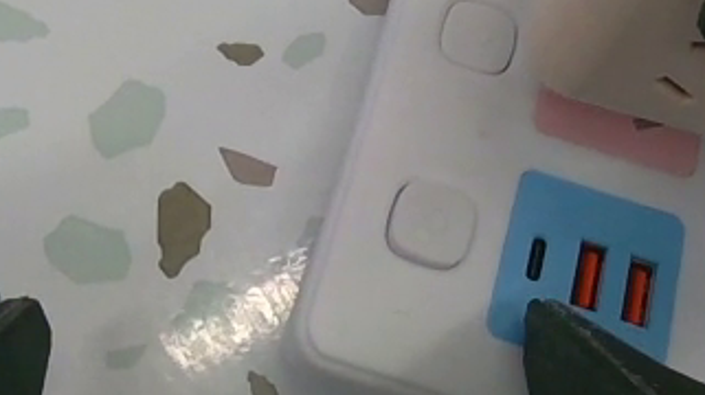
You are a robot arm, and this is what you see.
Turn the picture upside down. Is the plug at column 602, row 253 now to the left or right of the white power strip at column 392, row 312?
left
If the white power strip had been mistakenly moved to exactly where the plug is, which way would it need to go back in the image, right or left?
left
